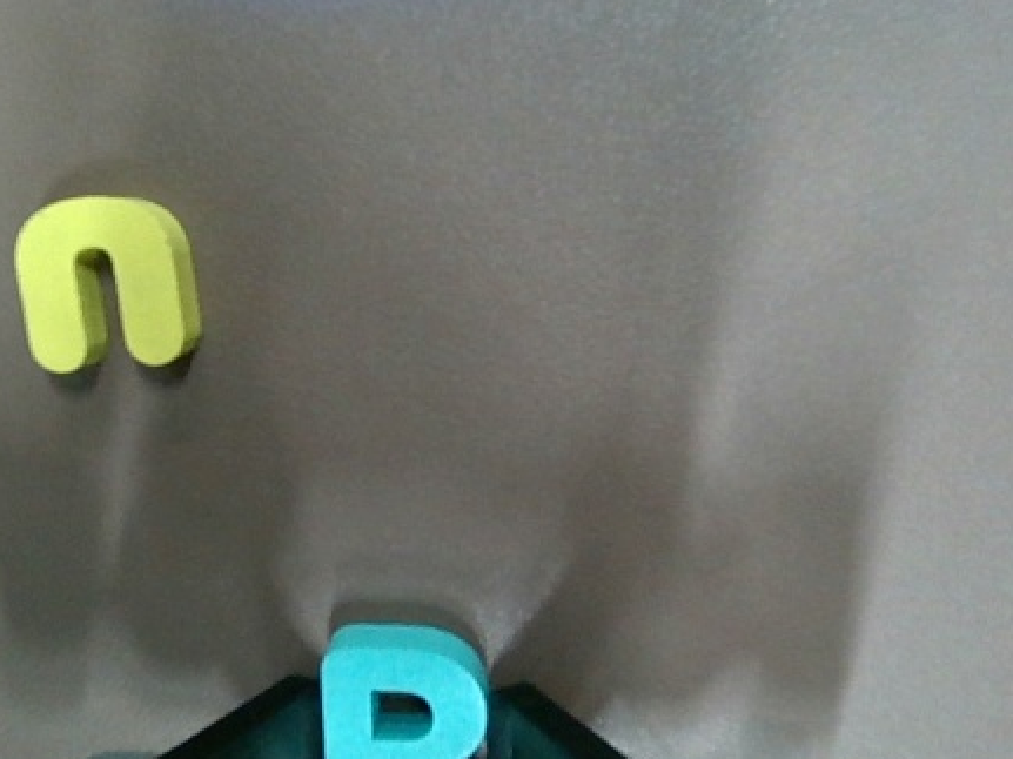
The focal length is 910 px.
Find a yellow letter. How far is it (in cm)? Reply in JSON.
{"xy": [69, 236], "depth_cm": 12.7}
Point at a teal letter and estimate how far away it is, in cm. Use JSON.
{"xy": [381, 753], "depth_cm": 13.6}
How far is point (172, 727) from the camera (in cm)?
15.0
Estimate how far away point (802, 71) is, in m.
0.12
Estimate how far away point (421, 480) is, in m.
0.14
